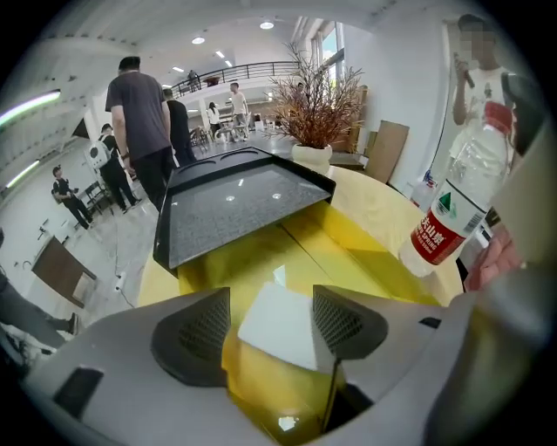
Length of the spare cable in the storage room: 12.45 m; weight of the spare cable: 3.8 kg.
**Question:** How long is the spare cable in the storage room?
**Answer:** 12.45 m long

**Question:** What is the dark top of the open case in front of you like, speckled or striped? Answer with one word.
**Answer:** Speckled

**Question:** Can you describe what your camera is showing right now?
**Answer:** My gripper is over an open yellow box with a dark lid and a white item inside, on a round table with a bottle and a potted plant, while people stand around a bright indoor hall.

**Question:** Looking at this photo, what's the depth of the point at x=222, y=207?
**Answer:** Approximately 14.5 centimeters.

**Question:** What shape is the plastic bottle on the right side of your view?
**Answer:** The bottle is roughly cylindrical and narrows toward its cap.

